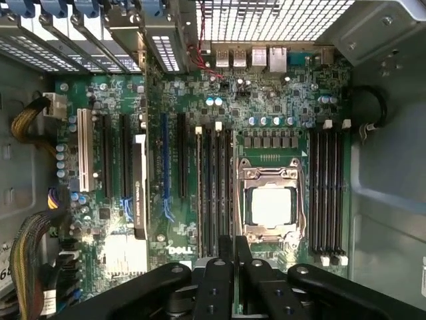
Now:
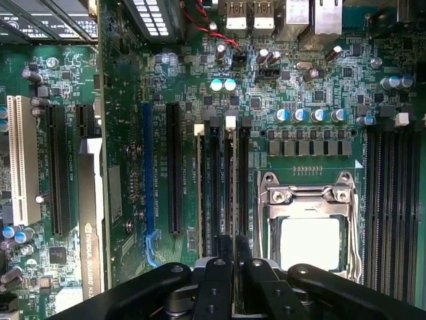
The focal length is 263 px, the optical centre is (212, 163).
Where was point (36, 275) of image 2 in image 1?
[90, 226]
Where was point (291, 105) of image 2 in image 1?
[259, 114]
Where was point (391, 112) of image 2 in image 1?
[324, 119]
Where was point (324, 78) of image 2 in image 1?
[280, 96]
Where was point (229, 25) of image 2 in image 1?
[217, 64]
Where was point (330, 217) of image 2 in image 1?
[284, 188]
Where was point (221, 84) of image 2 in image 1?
[213, 101]
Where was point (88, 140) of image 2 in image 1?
[136, 136]
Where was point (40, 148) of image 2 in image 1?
[94, 142]
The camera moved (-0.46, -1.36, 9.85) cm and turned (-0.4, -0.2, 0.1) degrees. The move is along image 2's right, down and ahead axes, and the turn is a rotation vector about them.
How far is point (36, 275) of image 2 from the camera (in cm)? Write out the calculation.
In image 1: (90, 226)
Lens distortion: small
With the camera's turn undone = (90, 226) rotated by (0.4, 0.2, -0.1) degrees = (91, 224)
Disparity in x = 91 - 36 = 55 px
Pixels from centre = 91 - 212 = -121 px
Depth = (focal length * move right - pixels from centre * move ahead) / disparity = (263 * (-0.46) - (-121) * 9.85) / 55 = (-120.98 - (-1191.85)) / 55 = 1070.87 / 55 = 19.5 cm
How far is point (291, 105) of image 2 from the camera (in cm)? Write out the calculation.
In image 1: (259, 114)
Lens distortion: small
With the camera's turn undone = (259, 114) rotated by (0.4, 0.2, -0.1) degrees = (260, 112)
Disparity in x = 260 - 291 = -31 px
Pixels from centre = 260 - 212 = 48 px
Depth = (focal length * move right - pixels from centre * move ahead) / disparity = (263 * (-0.46) - 48 * 9.85) / (-31) = (-120.98 - 472.8) / (-31) = -593.78 / (-31) = 19.2 cm
